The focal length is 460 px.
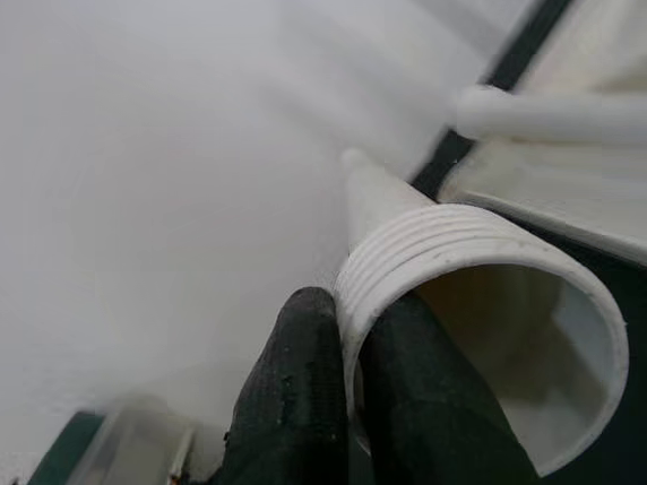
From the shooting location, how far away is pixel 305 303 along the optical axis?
80mm

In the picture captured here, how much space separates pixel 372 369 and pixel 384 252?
0.024 meters

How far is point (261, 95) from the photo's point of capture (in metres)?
0.690

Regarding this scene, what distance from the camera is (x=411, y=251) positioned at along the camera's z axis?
79mm

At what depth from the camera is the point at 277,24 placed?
65.9 cm

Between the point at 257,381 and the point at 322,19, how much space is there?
67.8 cm

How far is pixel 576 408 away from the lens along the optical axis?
0.278ft

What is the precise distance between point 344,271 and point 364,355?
0.080 feet

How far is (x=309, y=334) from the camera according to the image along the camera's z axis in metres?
0.069

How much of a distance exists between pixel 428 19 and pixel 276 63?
0.221 m

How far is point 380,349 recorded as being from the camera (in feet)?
0.226

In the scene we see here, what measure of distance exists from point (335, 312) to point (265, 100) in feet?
2.158

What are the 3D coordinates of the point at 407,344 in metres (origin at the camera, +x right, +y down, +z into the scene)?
(0.012, 0.015, 0.066)

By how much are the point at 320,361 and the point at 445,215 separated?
40mm

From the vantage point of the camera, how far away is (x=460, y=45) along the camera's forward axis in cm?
65.3

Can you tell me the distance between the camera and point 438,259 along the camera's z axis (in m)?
0.075

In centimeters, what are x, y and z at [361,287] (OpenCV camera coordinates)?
(0.7, 0.8, 8.1)

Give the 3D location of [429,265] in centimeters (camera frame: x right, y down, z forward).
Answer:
(1.7, 0.4, 7.4)
